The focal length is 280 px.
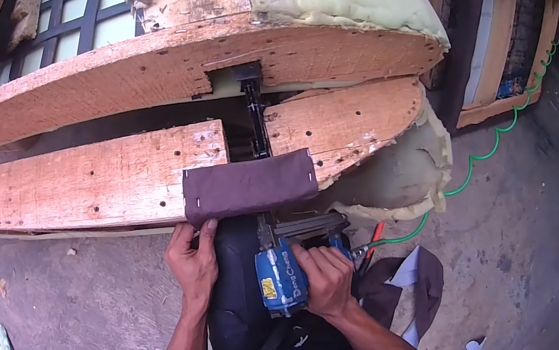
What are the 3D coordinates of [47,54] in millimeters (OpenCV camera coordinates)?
(-384, -196, 314)

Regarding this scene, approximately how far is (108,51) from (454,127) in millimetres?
1144

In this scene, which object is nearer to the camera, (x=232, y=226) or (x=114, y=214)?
(x=114, y=214)

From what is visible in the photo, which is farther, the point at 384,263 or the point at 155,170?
the point at 384,263

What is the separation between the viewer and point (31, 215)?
1.012 ft

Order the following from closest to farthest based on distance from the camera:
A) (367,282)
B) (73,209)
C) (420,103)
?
(73,209) < (420,103) < (367,282)

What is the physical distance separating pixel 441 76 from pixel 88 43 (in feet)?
3.973

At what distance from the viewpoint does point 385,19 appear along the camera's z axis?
249mm

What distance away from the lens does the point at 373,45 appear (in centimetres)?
28.3

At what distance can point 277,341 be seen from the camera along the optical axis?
1.463ft

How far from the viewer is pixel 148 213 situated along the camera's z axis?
33.4cm

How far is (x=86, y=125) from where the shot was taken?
2.967 ft

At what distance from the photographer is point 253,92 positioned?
0.311m

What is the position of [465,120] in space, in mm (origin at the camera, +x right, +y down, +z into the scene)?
(770, -192, 939)

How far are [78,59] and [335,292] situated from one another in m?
0.425

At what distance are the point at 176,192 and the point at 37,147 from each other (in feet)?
3.832

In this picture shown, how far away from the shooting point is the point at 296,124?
36.8 centimetres

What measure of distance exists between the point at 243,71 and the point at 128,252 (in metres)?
0.800

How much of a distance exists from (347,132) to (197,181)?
0.689 ft

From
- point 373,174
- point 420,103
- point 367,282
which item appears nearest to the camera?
point 420,103

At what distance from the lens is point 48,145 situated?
0.949 m

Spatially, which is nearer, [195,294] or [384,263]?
[195,294]

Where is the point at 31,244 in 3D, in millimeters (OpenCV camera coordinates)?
(-959, 320, 760)
